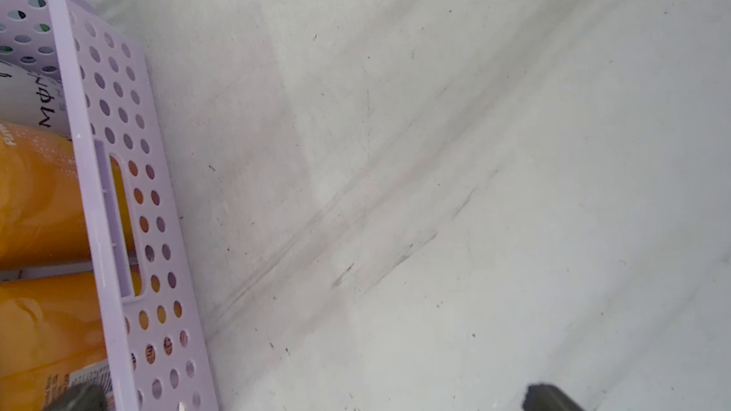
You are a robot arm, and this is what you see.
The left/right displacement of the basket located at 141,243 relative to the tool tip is 9.0 centimeters to the left.
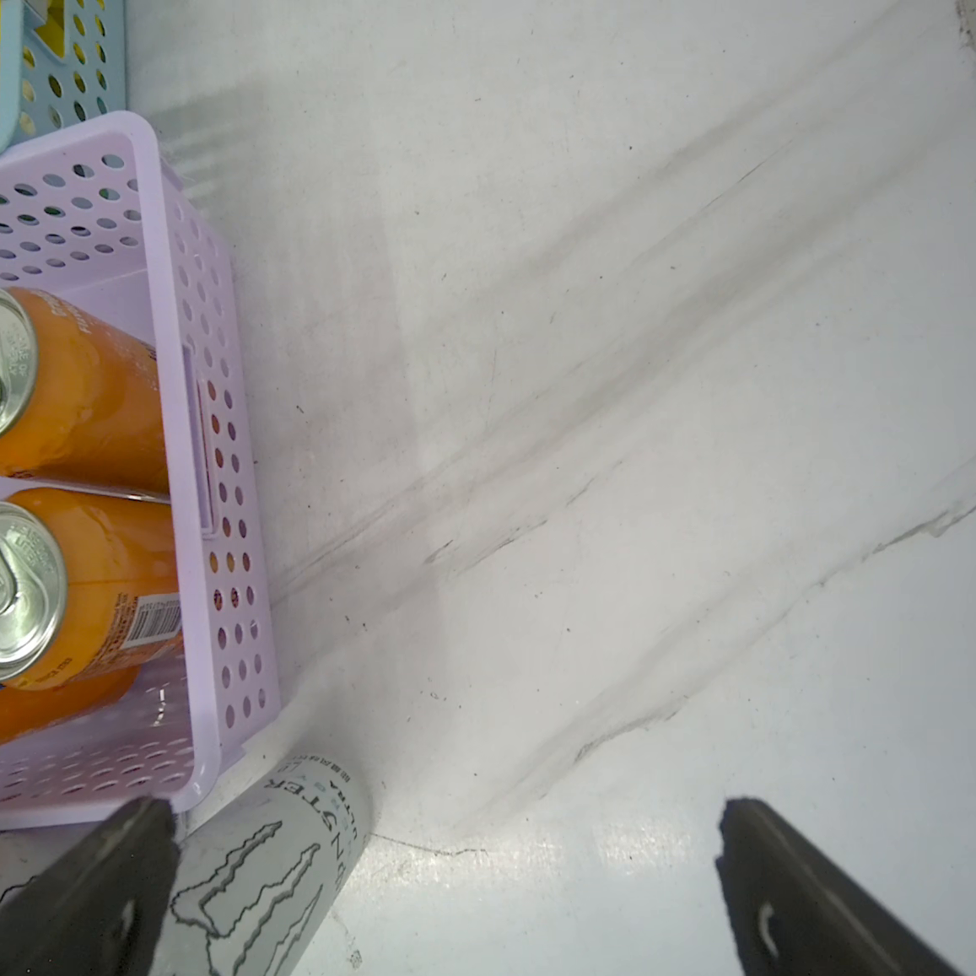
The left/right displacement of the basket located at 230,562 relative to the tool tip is 9.5 centimeters to the left.
